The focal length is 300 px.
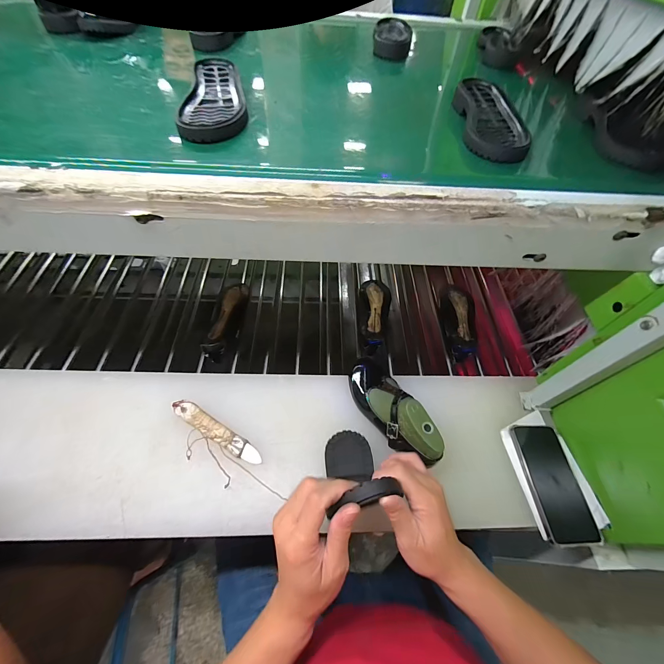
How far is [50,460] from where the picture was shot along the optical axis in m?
0.447

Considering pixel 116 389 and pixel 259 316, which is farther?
pixel 259 316

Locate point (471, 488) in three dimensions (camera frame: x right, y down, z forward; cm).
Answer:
(24.0, 26.9, 52.1)

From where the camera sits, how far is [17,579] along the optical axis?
41.5cm

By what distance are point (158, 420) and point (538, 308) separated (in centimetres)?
72.1

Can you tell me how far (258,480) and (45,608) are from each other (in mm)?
352

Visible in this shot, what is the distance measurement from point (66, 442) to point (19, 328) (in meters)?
0.513

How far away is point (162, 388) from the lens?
1.696 ft

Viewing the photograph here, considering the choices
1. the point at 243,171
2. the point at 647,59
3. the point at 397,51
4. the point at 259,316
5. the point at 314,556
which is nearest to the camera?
the point at 314,556

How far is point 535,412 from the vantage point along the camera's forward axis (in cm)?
53.2

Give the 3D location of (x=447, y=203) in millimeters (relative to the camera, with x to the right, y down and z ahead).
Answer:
(119, -133, 315)

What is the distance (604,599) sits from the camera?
0.999 meters

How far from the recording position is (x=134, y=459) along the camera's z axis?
454mm

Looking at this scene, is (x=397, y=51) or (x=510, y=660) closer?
(x=510, y=660)

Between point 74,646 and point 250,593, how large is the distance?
0.842 feet

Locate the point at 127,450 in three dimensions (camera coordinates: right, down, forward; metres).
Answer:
(-0.311, 0.179, 0.461)

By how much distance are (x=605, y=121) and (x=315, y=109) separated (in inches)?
16.32

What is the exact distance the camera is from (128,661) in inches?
32.61

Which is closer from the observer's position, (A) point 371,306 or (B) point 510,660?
(B) point 510,660

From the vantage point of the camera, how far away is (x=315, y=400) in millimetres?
535

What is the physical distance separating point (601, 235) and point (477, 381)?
0.310m

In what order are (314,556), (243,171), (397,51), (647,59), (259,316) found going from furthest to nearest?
(259,316) > (397,51) > (647,59) > (243,171) > (314,556)

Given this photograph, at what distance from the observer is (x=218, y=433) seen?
1.553 feet
